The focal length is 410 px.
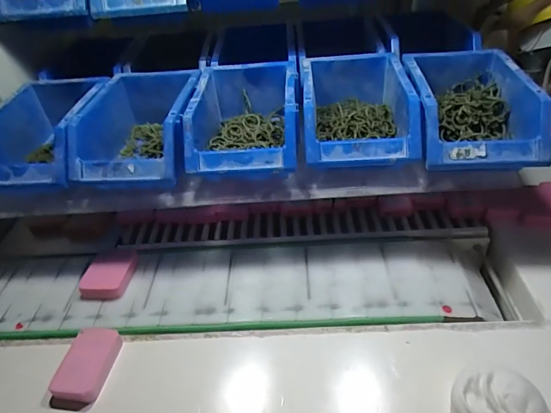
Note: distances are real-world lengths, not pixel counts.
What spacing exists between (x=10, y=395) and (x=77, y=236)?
9.12 inches

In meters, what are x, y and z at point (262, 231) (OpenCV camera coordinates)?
(-0.019, 0.035, 0.562)

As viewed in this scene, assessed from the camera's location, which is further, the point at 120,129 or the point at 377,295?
the point at 120,129

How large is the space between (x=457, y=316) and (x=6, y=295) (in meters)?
0.533

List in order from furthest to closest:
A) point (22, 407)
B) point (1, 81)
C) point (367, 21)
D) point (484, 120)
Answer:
point (367, 21) → point (1, 81) → point (484, 120) → point (22, 407)

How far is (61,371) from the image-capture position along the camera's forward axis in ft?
1.332

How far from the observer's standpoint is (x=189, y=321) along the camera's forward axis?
45.1 cm

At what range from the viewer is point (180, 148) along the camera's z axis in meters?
0.439

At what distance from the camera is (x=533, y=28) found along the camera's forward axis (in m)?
0.587

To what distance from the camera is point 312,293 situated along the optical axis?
1.527 feet

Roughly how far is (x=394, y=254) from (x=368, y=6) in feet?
1.549

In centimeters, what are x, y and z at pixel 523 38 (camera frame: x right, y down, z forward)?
(36.9, -25.0, 60.3)

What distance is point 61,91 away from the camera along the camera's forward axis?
1.827 feet

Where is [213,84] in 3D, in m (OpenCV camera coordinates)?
(-0.082, -0.163, 0.539)

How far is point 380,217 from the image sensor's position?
56.2 cm

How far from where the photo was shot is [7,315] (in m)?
0.476

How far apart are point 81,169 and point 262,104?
25.4 cm

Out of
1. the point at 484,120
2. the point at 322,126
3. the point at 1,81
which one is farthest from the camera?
the point at 1,81

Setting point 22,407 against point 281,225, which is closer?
point 22,407

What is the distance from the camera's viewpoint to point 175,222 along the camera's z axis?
0.593 m

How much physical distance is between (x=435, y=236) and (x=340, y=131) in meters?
0.190

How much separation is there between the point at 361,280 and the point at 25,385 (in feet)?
1.220

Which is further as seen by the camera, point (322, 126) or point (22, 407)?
point (322, 126)
